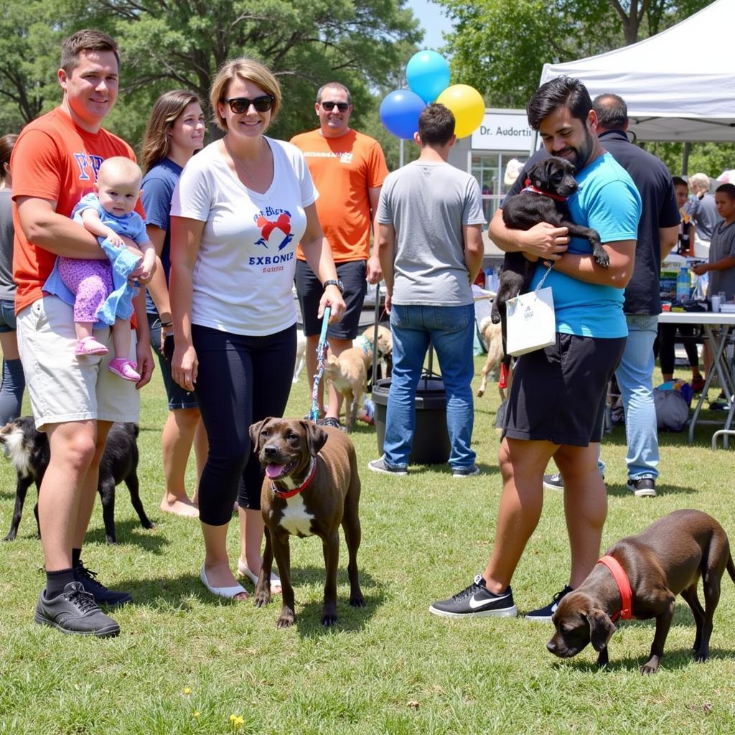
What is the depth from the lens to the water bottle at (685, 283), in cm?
835.9
